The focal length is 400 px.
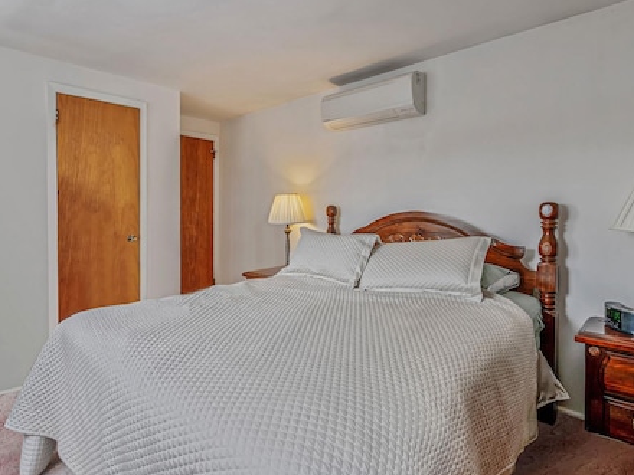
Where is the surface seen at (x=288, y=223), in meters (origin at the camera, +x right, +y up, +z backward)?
(-0.27, 0.13, -3.58)

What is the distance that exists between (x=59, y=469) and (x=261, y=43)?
8.29 ft

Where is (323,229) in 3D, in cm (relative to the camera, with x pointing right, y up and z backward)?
(4, 8, -361)

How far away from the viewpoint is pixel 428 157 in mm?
2945

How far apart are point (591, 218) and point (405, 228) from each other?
41.9 inches

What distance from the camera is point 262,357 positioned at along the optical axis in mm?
1283

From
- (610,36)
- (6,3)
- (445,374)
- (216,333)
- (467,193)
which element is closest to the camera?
(445,374)

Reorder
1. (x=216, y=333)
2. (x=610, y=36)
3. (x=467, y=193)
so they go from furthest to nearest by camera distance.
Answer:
(x=467, y=193) → (x=610, y=36) → (x=216, y=333)

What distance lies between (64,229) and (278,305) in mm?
1884

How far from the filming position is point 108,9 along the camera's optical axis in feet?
6.44

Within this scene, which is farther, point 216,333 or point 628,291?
point 628,291

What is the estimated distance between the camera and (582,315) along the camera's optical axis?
2432 millimetres

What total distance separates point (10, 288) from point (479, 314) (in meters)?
2.84

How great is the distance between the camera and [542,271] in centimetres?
241

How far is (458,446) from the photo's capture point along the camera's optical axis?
112 cm

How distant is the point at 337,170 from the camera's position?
11.4 feet

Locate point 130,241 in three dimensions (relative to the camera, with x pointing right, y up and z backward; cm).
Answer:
(-157, -3, -320)

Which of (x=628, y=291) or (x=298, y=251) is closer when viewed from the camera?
(x=628, y=291)

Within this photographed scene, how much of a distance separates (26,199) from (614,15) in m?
3.67

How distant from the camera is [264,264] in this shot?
4162mm

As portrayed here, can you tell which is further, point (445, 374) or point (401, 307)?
point (401, 307)

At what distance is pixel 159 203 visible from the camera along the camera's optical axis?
335 cm

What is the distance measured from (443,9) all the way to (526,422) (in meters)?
1.99
